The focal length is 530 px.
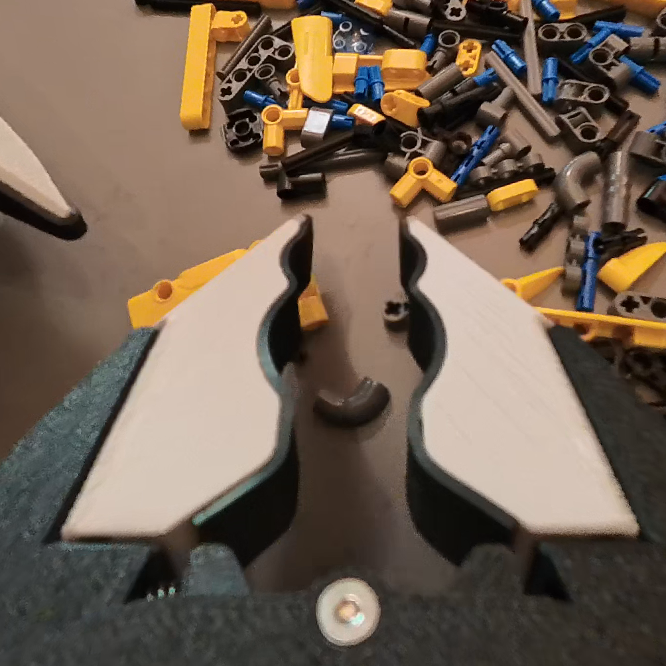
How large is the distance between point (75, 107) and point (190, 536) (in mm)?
194

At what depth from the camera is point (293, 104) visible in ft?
0.586

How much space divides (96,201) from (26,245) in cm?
2.8

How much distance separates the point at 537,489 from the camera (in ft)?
0.227

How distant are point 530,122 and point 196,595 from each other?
0.543 feet

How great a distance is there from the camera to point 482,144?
16.2 centimetres

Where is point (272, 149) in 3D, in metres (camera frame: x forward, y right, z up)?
(0.177, -0.020, 0.064)

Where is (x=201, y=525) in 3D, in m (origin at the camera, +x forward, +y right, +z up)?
(0.068, -0.015, -0.022)

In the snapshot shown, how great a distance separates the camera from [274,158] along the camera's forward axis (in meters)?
0.181

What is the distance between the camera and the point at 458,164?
6.58 inches

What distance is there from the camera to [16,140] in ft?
0.369

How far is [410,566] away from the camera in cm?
14.4

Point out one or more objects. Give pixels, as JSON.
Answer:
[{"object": "yellow beam", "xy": [167, 299]}]

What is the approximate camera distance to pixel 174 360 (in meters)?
0.091
